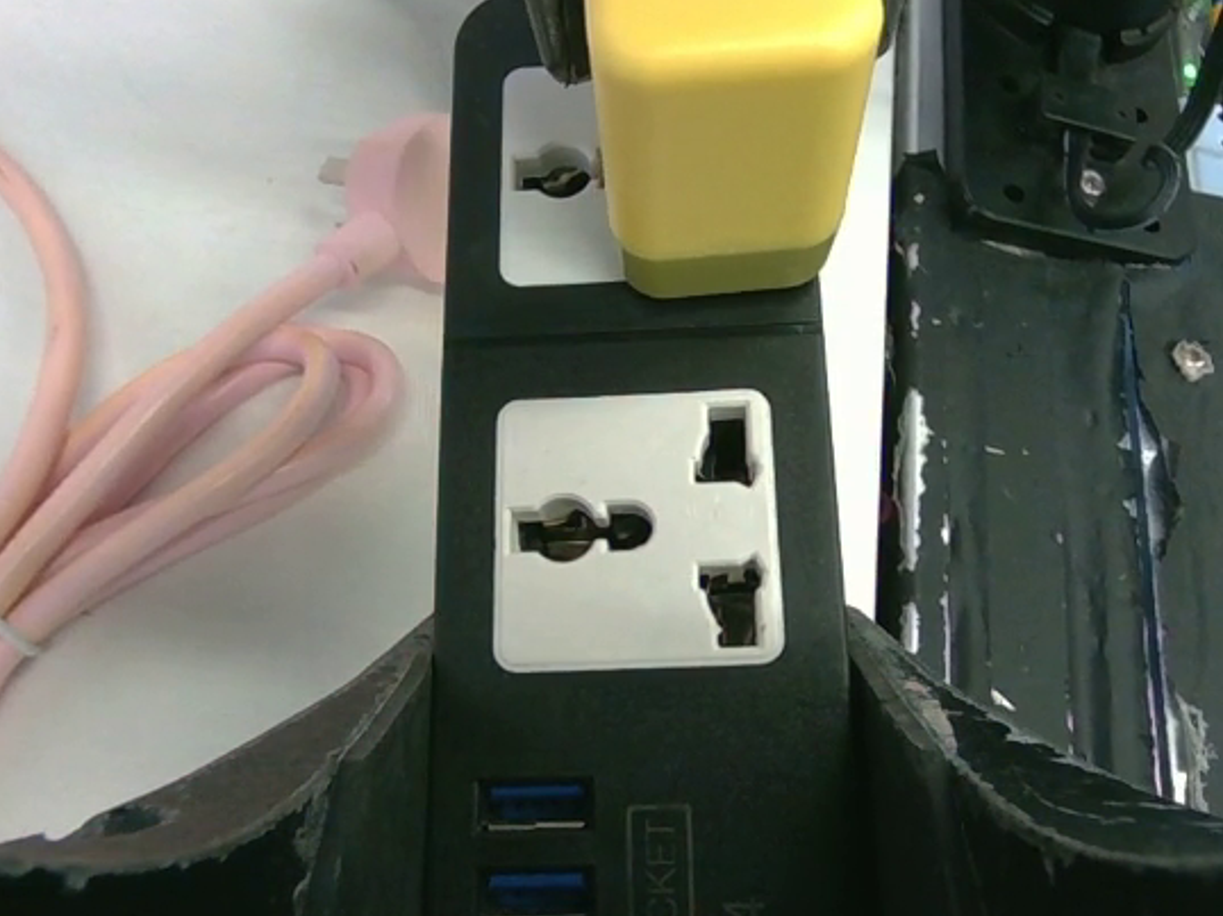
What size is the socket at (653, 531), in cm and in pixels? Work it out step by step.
Real span ≈ 3.3 cm
Opposite edges: (498, 539), (777, 525)
Apparent span = √((777 − 498)² + (539 − 525)²) = 279 px
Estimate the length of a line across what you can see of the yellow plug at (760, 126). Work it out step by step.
Real span ≈ 2.5 cm
Opposite edges: (598, 126), (860, 126)
Apparent span = 860 − 598 = 262 px
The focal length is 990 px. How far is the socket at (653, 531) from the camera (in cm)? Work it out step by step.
Depth = focal length × real span ÷ apparent span = 990 × 3.3 ÷ 279 = 11.7 cm
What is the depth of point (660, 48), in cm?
8.2
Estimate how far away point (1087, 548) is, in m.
0.235
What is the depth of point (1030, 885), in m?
0.066
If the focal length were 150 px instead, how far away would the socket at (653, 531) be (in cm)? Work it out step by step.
Depth = focal length × real span ÷ apparent span = 150 × 3.3 ÷ 279 = 1.8 cm
